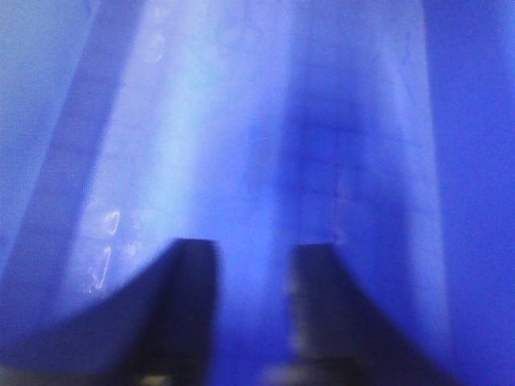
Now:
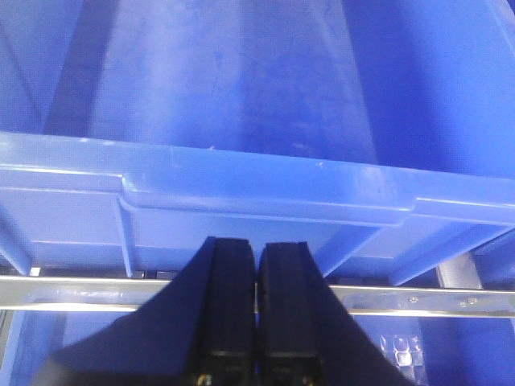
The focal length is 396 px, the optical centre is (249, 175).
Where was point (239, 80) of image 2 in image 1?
[276, 170]
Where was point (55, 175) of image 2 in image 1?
out of view
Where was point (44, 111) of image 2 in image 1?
[15, 226]
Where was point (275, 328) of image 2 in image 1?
on the gripper
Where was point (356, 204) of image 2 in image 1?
out of view
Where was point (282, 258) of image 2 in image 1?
on the gripper
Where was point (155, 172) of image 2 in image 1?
out of view
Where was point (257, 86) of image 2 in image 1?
[299, 181]
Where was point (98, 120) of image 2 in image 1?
[86, 235]
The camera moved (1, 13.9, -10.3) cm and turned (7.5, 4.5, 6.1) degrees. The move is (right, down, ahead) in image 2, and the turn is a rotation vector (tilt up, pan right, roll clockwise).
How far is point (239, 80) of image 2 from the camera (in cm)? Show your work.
Same point in image 1: (276, 170)
Lens distortion: small
Corrected for the turn = (276, 170) rotated by (-7.5, -4.5, -6.1) degrees = (247, 221)
Parallax in y = 221 - 80 = 141 px
Pixels from centre = 221 - 175 = 46 px
Depth = (focal length * move down - pixels from centre * move ahead) / parallax = (396 * 13.9 - 46 * (-10.3)) / 141 = (5504.4 - (-473.8)) / 141 = 5978.2 / 141 = 42.4 cm
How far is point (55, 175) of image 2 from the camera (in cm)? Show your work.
Same point in image 1: out of view, so can't triangulate
Depth: about 14.9 cm
